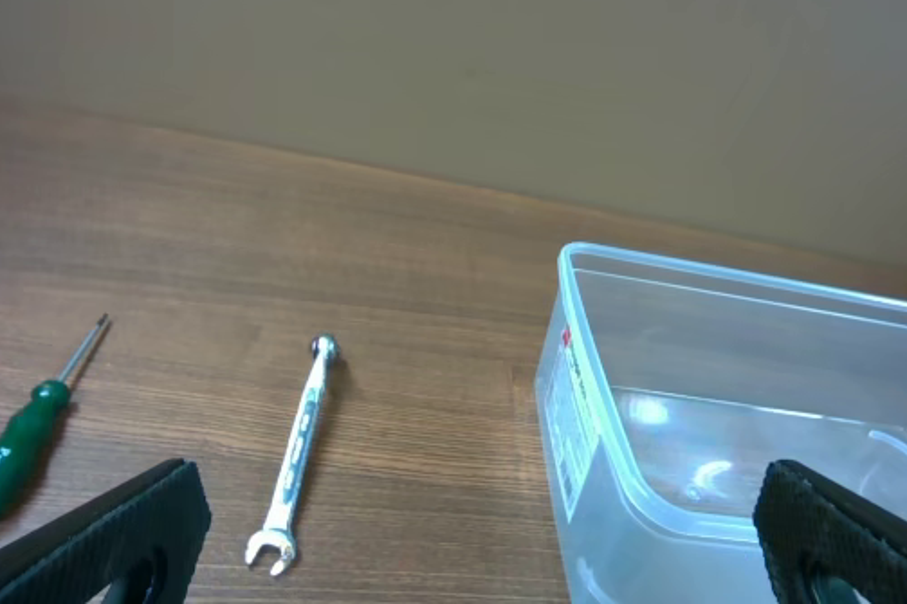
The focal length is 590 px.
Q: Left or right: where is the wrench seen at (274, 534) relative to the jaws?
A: left
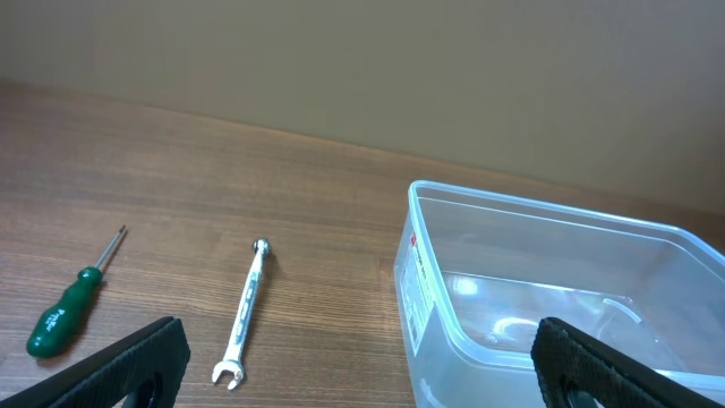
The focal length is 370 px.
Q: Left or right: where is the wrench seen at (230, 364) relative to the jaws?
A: left
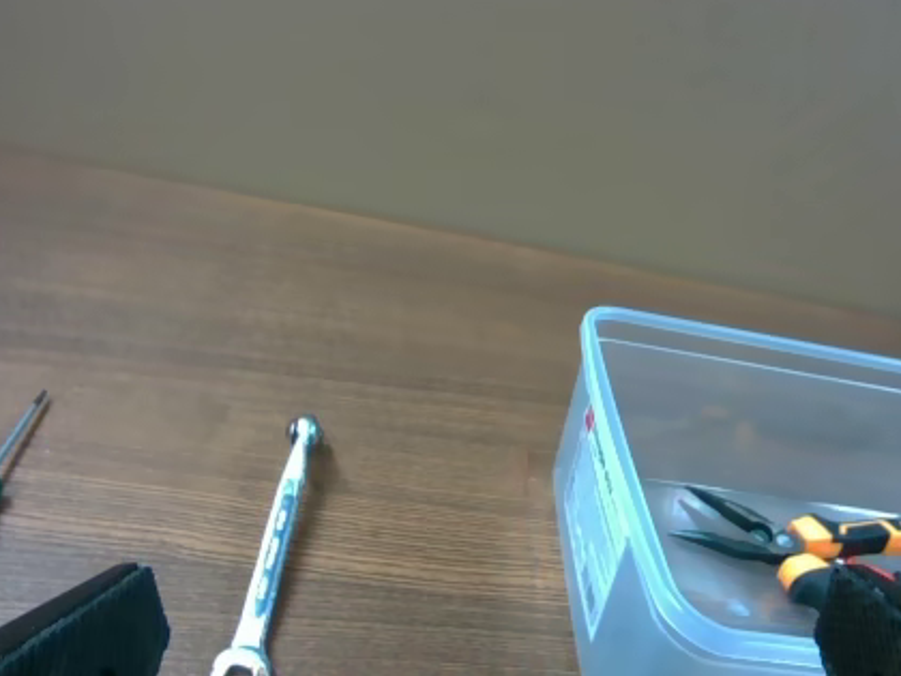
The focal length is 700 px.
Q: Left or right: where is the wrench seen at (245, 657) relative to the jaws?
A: left
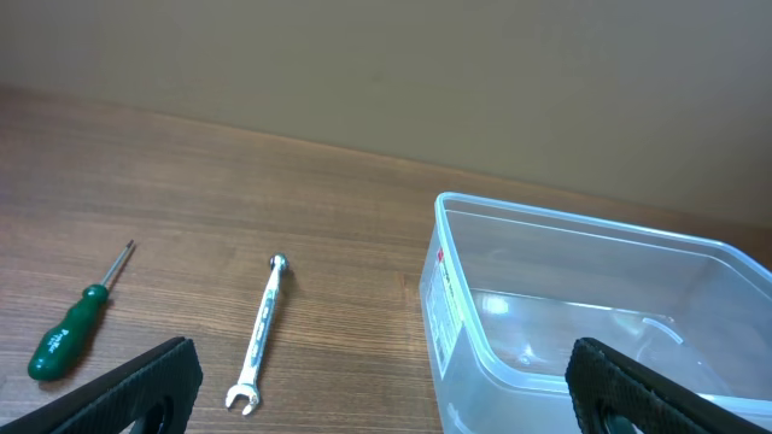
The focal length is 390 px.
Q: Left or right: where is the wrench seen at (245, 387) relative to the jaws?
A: left
